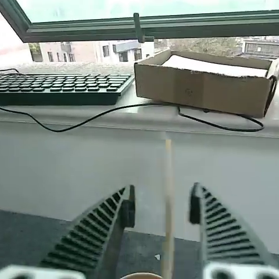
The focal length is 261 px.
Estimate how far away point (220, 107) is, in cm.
35.1
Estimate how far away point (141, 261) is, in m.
0.464
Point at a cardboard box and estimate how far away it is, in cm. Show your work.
Location: (205, 81)
Endpoints: (135, 77), (275, 89)
Size in the image = √((275 - 135)² + (89 - 77)²) = 141 px
Physical size ≈ 18.9 cm
Distance from the camera = focal length × physical size / size in the image = 261 × 18.9 / 141 = 35.0 cm
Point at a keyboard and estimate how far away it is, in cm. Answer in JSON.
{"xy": [42, 87], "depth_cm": 44.6}
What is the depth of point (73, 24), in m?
0.844
